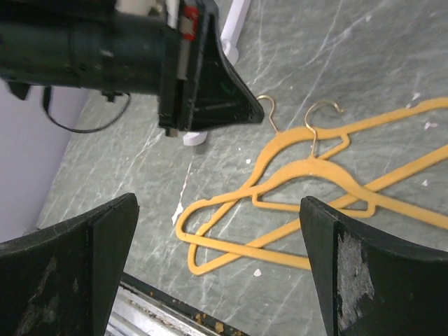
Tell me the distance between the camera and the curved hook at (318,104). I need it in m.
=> 0.389 m
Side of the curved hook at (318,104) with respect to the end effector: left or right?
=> right
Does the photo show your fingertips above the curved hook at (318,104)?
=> no
